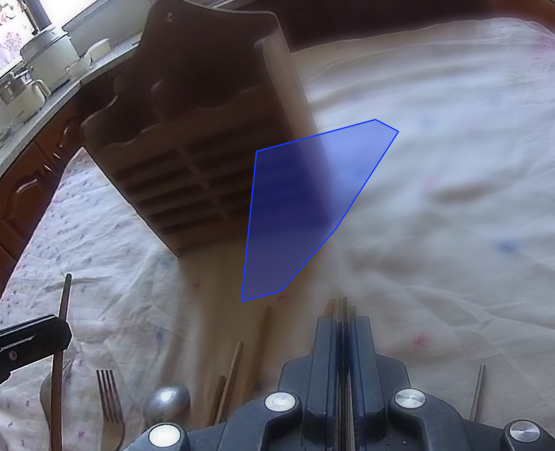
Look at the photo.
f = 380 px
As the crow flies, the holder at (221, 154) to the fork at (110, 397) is 19.3 cm.
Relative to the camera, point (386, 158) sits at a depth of 29.1 cm.
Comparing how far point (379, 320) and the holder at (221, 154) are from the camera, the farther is the holder at (221, 154).
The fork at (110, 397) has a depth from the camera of 23.8 cm.
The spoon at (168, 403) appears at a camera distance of 21.5 cm.
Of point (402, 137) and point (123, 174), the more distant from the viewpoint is point (402, 137).
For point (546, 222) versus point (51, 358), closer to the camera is point (546, 222).
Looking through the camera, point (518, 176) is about 22.4 cm away.
